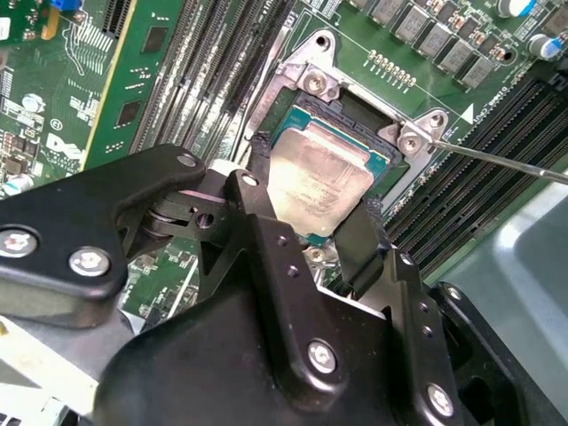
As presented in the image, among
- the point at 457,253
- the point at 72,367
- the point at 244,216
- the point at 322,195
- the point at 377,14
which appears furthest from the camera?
the point at 457,253

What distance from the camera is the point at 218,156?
15.6cm

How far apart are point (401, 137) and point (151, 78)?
10.0 centimetres

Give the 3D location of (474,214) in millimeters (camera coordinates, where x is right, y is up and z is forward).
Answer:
(90, -1, 164)

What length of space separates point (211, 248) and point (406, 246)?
108 mm

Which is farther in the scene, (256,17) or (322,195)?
(322,195)

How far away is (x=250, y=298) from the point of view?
2.91 inches

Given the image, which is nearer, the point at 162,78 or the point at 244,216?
the point at 244,216

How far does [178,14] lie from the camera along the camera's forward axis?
123 mm

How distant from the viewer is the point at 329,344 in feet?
0.212

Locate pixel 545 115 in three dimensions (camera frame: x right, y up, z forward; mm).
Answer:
(104, 38, 138)

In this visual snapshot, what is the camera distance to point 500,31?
0.125 metres

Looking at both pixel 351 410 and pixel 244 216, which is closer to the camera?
pixel 351 410

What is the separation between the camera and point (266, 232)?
0.085 metres

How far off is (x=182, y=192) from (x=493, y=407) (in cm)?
9.7

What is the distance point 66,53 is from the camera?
0.138 m

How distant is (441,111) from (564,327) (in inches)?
3.64

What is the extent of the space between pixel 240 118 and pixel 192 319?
0.101 meters

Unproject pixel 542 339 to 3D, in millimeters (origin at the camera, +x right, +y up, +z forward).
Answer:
(98, -48, 131)

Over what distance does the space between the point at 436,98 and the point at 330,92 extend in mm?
42

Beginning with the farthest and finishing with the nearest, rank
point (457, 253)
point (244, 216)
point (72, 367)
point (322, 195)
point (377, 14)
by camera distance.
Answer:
point (457, 253)
point (322, 195)
point (377, 14)
point (244, 216)
point (72, 367)

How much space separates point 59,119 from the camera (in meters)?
0.153

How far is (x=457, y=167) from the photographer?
0.496 ft
